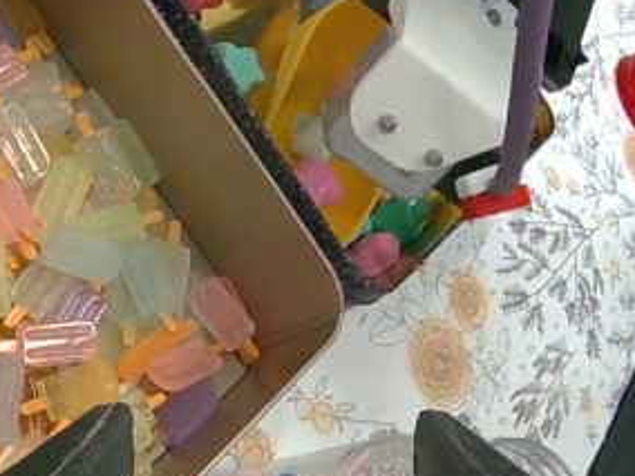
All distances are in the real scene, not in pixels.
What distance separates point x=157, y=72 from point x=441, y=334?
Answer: ~0.189 metres
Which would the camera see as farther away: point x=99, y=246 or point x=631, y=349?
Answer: point x=631, y=349
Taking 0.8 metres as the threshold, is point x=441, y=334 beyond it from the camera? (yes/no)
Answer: no
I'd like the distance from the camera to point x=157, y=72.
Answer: ~0.299 metres
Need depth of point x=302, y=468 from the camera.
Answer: ~0.280 metres
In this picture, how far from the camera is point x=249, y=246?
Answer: ~0.316 metres
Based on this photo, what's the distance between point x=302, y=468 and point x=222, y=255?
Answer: ~0.089 metres
